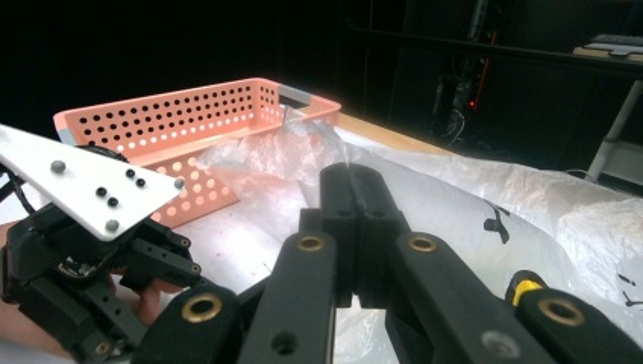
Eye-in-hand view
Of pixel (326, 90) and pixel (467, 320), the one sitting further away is pixel (326, 90).
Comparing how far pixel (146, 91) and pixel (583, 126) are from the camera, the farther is pixel (583, 126).
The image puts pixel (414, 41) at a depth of 114 centimetres.
